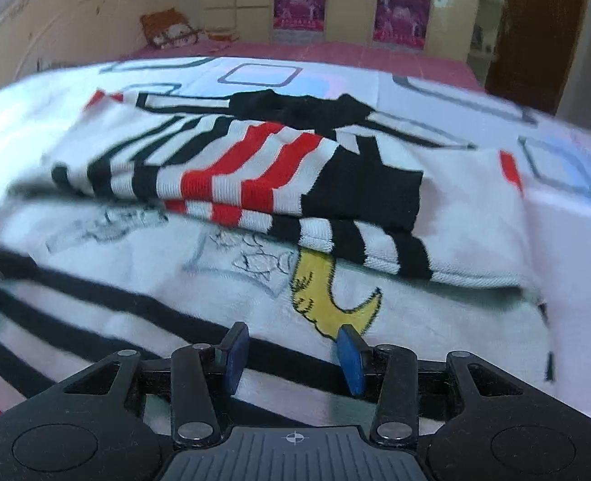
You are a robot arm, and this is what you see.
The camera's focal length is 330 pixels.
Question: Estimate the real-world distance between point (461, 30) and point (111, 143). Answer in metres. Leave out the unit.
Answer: 2.558

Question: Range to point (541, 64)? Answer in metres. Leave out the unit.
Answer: 2.128

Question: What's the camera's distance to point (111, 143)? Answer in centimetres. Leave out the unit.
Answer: 27.9

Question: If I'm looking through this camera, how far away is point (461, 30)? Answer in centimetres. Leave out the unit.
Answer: 189.2

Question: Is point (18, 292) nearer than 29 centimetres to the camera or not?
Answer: Yes.

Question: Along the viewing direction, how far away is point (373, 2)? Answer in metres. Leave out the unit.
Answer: 1.900

